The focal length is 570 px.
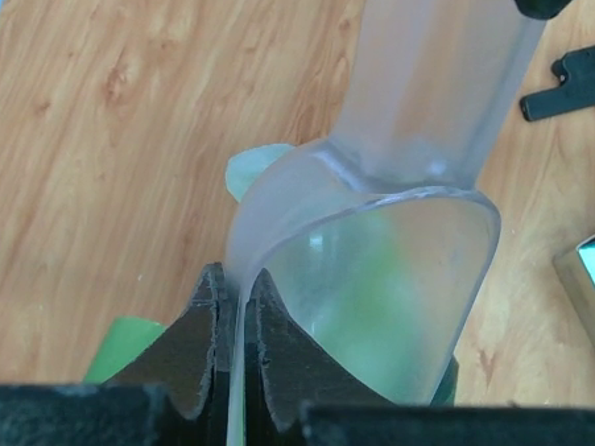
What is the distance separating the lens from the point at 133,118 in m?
0.487

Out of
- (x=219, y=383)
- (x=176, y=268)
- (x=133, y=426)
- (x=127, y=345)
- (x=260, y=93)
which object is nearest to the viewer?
(x=133, y=426)

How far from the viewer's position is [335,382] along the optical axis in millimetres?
81

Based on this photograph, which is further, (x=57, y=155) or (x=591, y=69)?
(x=57, y=155)

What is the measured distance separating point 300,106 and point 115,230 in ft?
0.608

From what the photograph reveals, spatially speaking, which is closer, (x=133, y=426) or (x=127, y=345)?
(x=133, y=426)

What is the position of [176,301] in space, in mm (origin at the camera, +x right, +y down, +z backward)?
(-96, 62, -444)

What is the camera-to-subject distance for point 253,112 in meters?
0.479

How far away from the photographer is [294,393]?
2.91 inches

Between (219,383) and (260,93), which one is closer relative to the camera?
(219,383)

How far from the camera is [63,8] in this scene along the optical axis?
1.714 ft

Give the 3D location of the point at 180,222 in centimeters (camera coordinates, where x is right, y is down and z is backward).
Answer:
(-9.6, 0.0, -46.0)

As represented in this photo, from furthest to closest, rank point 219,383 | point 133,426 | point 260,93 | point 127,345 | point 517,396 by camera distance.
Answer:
1. point 260,93
2. point 517,396
3. point 127,345
4. point 219,383
5. point 133,426

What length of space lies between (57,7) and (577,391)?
1.780 ft

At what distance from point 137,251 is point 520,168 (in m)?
0.306

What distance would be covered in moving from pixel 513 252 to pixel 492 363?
0.082m

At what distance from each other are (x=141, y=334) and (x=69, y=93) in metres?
0.374

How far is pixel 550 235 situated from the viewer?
435 millimetres

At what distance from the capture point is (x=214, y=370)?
8.4cm

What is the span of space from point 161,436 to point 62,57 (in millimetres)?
546

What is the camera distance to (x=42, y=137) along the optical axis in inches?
19.27

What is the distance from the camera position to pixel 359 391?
2.94 inches

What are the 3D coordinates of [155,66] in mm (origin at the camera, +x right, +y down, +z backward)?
(-128, -140, -499)
